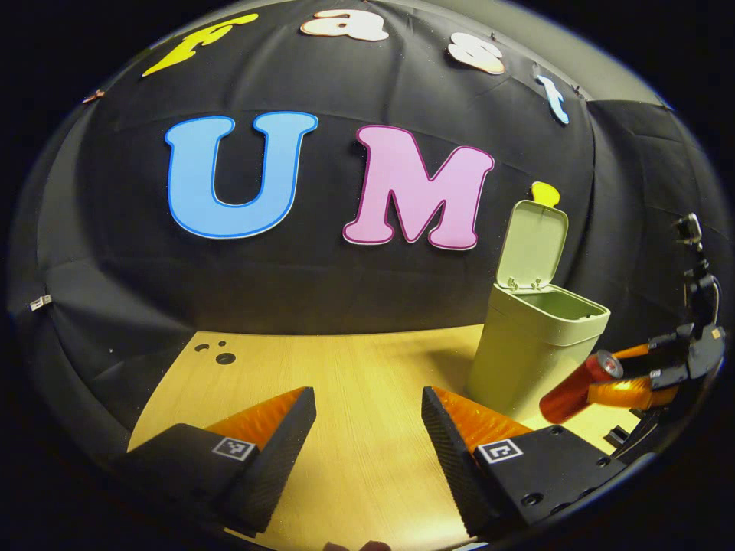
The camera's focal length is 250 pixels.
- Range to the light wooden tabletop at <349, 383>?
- The depth is 482 millimetres.
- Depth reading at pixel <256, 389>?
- I'd estimate 421 millimetres.
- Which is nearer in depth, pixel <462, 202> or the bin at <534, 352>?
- Looks like the bin at <534, 352>.
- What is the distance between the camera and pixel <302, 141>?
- Depth: 400 millimetres.
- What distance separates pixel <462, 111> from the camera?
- I'd say 450 millimetres.
